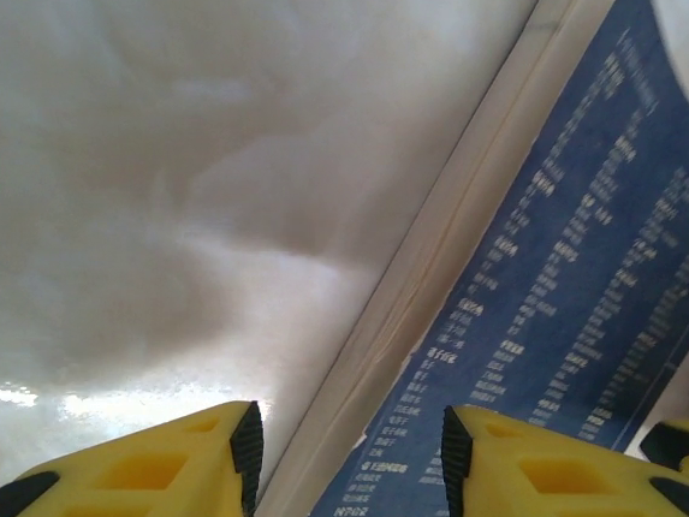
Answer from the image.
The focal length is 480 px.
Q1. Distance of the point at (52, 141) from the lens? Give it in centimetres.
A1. Somewhere near 8.6 cm.

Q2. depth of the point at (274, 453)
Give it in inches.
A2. It's roughly 5.0 in from the lens.

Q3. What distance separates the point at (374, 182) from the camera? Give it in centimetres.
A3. 11.3 cm from the camera.

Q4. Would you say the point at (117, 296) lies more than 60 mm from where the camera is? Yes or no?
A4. yes

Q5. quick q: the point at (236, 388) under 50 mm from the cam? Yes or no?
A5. no

